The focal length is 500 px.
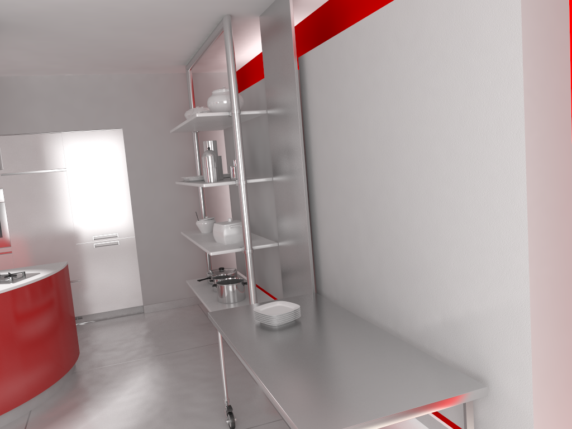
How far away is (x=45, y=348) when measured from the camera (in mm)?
3506

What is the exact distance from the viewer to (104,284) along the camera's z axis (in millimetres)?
5332

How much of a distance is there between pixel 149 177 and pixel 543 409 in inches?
179

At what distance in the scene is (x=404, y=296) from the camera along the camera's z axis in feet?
7.65

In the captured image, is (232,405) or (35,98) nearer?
(232,405)

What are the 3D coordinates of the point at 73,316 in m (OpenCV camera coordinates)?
(-1.73, 0.83, 4.04)

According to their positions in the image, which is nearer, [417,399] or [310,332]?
[417,399]

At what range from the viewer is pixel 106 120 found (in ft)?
17.1

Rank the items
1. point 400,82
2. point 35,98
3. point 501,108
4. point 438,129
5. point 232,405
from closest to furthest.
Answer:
point 501,108 < point 438,129 < point 400,82 < point 232,405 < point 35,98

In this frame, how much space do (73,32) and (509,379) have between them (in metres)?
3.53

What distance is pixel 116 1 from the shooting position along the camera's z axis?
9.91ft

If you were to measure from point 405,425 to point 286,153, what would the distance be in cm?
184

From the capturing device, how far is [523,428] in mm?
1717

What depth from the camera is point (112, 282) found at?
5361mm

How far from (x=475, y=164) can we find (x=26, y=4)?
273 centimetres

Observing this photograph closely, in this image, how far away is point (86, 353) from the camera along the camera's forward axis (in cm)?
441

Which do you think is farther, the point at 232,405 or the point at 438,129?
the point at 232,405

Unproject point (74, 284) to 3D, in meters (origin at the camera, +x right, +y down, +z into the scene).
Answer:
(-2.24, 0.73, 5.23)

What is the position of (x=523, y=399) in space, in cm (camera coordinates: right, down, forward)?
(82, 64, 170)

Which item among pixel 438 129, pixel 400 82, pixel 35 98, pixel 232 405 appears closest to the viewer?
pixel 438 129

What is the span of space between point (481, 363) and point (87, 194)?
443 cm

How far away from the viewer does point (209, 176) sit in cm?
383

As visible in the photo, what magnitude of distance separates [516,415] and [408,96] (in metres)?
1.30
